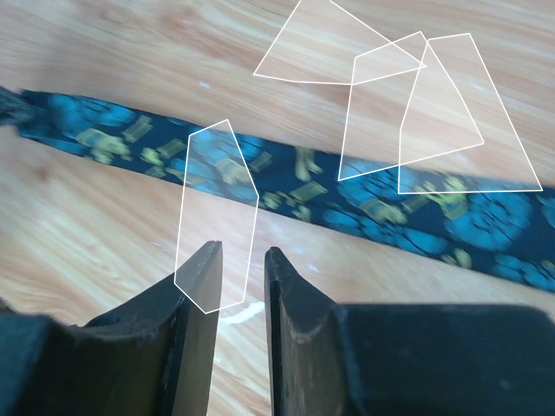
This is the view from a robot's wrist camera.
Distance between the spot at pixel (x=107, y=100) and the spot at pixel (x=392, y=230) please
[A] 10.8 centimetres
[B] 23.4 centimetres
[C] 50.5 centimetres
[B] 23.4 centimetres

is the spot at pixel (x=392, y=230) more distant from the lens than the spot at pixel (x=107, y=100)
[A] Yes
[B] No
[B] No

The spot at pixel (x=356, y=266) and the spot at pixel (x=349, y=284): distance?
1.2 centimetres

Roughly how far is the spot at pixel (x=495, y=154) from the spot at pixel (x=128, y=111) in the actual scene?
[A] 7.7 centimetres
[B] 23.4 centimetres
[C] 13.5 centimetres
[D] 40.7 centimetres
[B] 23.4 centimetres

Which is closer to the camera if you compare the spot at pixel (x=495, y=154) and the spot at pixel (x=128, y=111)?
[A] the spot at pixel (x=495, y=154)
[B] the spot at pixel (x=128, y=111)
[A] the spot at pixel (x=495, y=154)

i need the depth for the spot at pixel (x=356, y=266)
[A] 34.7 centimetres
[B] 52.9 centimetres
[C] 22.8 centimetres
[C] 22.8 centimetres

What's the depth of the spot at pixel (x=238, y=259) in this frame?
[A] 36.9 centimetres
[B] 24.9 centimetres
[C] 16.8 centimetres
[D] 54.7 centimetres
[B] 24.9 centimetres

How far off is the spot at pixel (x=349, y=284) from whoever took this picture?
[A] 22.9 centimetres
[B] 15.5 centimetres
[A] 22.9 centimetres

